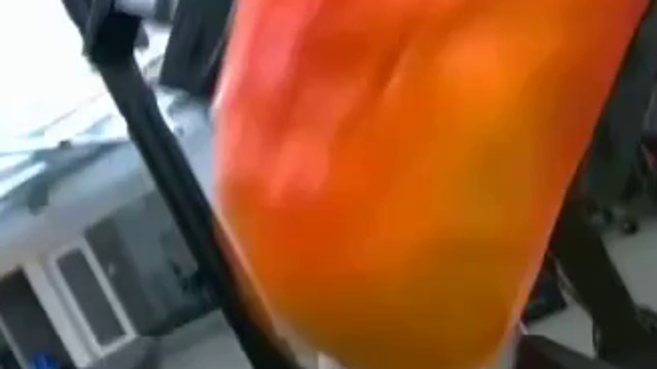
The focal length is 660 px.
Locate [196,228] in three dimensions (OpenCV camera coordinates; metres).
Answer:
(-0.143, 0.048, 0.693)

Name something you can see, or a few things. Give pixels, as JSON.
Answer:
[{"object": "orange fruit", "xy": [444, 113]}]

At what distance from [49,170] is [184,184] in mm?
4611

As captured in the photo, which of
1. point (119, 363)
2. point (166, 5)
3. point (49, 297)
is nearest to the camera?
point (119, 363)

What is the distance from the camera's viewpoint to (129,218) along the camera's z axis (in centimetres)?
491.4

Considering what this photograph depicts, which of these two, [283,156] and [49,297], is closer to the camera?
[283,156]

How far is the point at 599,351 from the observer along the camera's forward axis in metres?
0.659

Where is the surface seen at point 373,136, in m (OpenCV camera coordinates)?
(0.006, -0.007, 0.095)

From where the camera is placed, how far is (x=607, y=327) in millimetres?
646

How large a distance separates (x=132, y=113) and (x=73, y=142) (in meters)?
4.521

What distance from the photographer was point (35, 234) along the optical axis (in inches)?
190.64

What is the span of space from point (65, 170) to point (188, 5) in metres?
5.089

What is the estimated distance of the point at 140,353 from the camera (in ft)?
0.301

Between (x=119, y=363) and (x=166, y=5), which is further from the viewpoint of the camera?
(x=166, y=5)

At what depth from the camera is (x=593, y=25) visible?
98 mm

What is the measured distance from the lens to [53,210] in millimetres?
4859

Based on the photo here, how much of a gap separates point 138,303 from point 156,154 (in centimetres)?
454.1

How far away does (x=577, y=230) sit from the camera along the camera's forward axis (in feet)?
2.050
